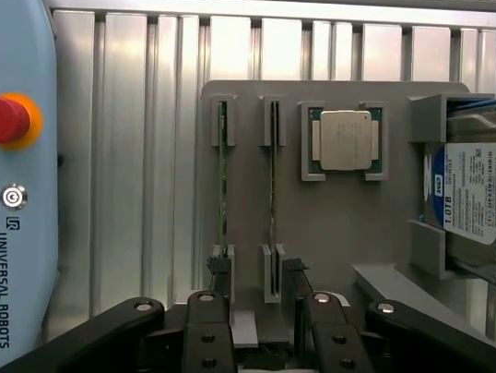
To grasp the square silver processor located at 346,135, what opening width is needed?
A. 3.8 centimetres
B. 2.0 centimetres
A.
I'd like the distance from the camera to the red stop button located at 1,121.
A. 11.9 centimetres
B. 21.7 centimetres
B.
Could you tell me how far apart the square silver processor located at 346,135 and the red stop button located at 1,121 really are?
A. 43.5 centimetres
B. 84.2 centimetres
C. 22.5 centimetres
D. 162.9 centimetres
C.
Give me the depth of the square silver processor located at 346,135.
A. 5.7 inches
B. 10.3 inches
B.
